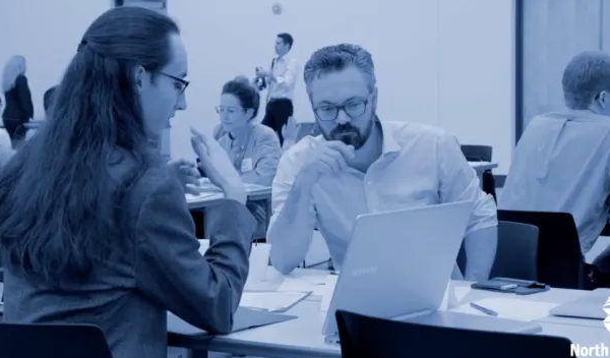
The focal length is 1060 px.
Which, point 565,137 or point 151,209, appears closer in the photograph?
point 151,209

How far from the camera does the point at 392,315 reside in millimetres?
2172

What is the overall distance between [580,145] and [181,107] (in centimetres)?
231

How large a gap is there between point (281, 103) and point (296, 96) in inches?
29.8

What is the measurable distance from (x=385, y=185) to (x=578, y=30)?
21.9 ft

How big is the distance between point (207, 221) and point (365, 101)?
808 millimetres

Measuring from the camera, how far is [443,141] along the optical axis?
3.16m

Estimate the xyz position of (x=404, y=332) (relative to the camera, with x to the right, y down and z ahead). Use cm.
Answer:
(16, 25, 175)

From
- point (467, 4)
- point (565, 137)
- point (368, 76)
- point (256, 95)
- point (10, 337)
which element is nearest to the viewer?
point (10, 337)

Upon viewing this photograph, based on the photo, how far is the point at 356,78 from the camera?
286cm

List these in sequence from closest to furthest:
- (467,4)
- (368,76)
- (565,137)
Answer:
(368,76) → (565,137) → (467,4)

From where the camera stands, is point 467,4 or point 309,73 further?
point 467,4

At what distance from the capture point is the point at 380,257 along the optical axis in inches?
78.0

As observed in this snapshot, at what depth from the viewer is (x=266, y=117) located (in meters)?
10.0

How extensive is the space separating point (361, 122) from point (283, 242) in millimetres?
401

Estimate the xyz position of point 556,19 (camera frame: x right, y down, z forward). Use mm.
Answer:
(2229, -1410, 9367)

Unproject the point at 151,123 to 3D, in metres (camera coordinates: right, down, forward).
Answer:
(-0.30, -0.11, 2.05)

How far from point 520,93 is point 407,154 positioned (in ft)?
22.2

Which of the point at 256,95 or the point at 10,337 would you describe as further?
the point at 256,95

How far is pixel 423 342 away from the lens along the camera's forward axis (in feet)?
5.69

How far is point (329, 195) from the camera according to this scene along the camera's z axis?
3.07 meters

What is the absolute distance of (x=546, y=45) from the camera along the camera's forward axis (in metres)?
9.45

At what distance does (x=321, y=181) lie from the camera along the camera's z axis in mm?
3088
